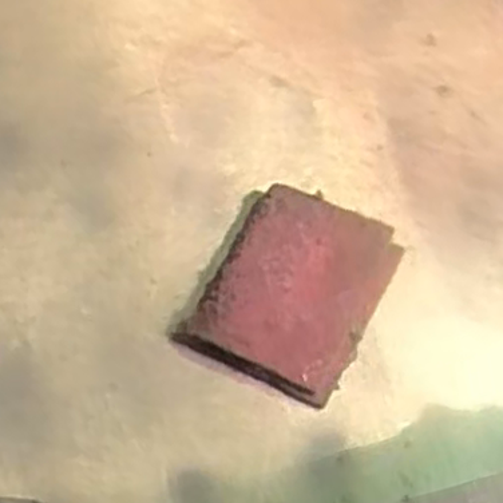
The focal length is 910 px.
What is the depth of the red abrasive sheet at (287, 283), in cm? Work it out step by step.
Opposite edges: (330, 202), (247, 376)
Physical span ≈ 14.9 cm
Span in pixels = √((330 − 247)² + (376 − 202)²) = 193 px
Distance from the camera = focal length × physical span ÷ span in pixels = 910 × 14.9 ÷ 193 = 70.3 cm
